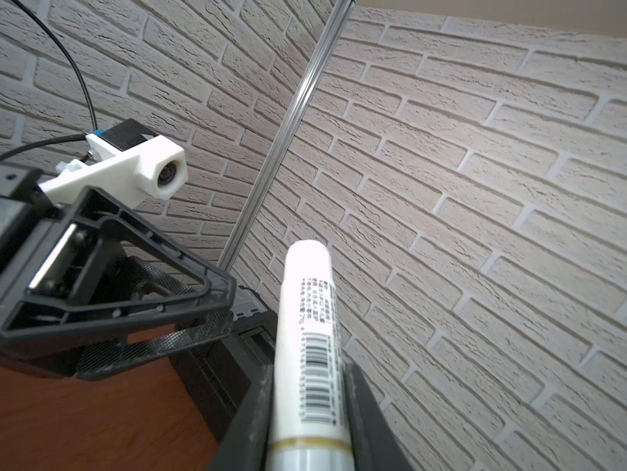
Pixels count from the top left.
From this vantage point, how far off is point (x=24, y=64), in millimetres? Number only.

414

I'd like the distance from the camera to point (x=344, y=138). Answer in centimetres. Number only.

73.0

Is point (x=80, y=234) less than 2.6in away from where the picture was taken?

No.

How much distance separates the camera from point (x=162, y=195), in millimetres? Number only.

202

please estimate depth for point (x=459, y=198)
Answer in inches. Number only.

21.6

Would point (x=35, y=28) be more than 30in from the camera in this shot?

No.

